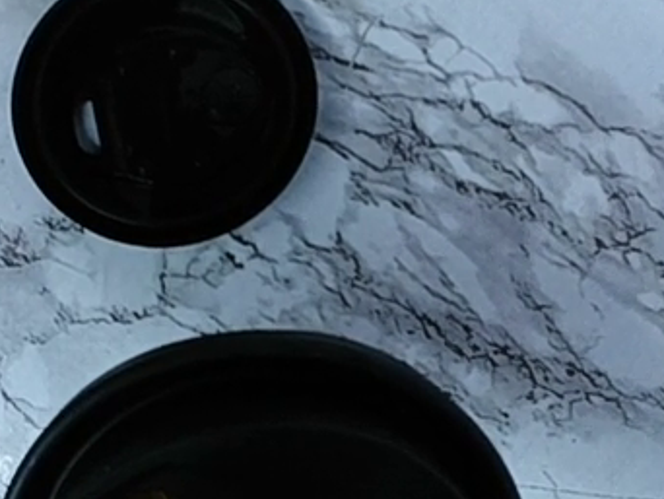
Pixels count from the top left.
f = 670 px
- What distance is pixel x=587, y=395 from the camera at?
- 217 millimeters
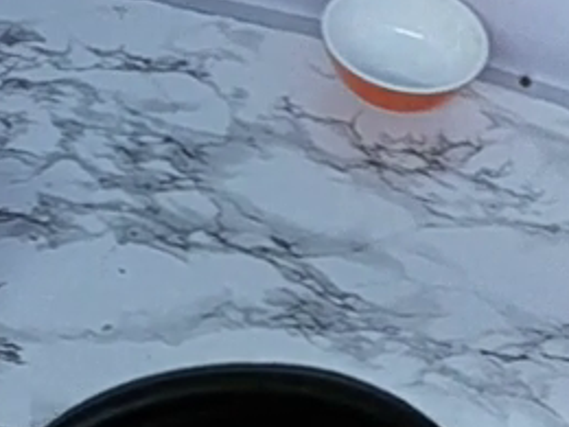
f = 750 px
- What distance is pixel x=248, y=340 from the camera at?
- 445 millimeters
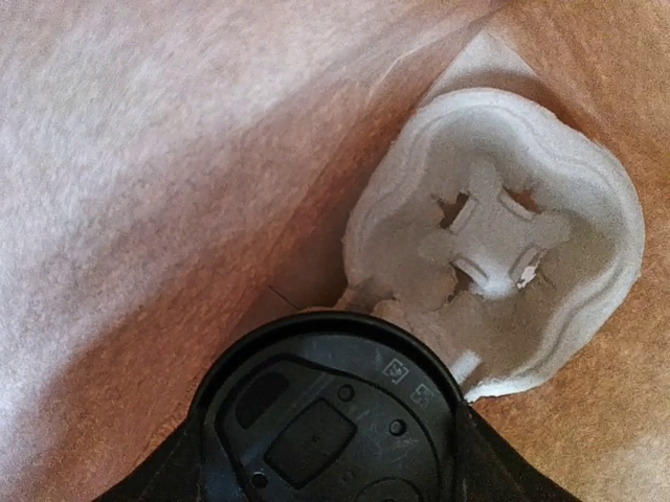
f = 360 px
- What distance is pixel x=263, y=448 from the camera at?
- 71 millimeters
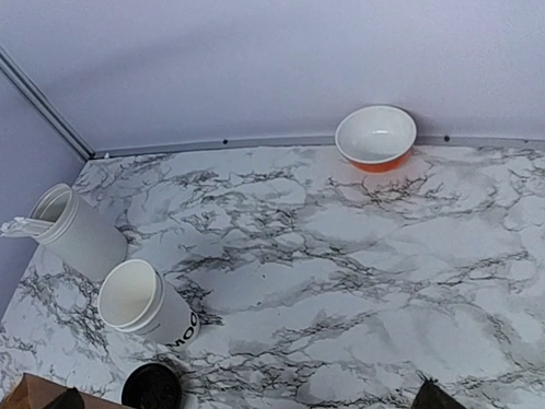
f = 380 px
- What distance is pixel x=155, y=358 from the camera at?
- 482 millimeters
